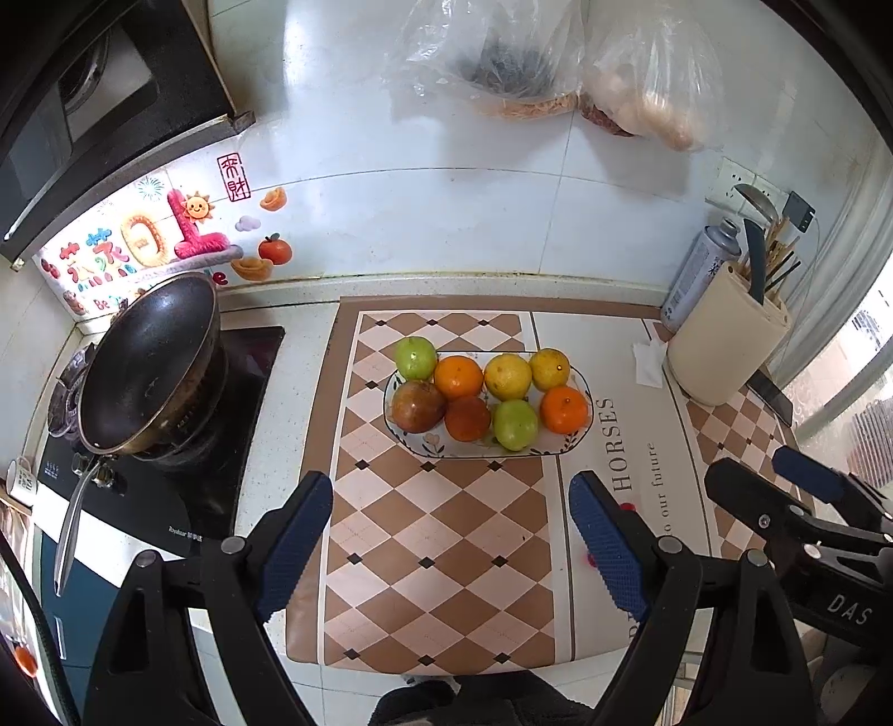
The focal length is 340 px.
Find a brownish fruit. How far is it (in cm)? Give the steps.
Pixel: (417, 404)
Edges: (397, 426), (435, 387)
Size in pixels = sqrt((435 - 397)^2 + (426 - 387)^2) = 54 px
Real size: about 6.5 cm
Distance from the camera = focal length * real size / size in pixels = 340 * 6.5 / 54 = 40.9 cm
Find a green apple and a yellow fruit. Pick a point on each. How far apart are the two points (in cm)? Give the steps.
Green apple: at (516, 424), depth: about 39.2 cm
Yellow fruit: at (507, 374), depth: about 42.4 cm
Gap in the image plane: about 5.9 cm
Depth gap = 42.4 - 39.2 = 3.2 cm
Total distance = sqrt(gap in the image plane^2 + depth gap^2) = sqrt(5.9^2 + 3.2^2) = 6.7 cm
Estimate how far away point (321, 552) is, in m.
0.352
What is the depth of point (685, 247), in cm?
48.4
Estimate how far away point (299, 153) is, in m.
0.359
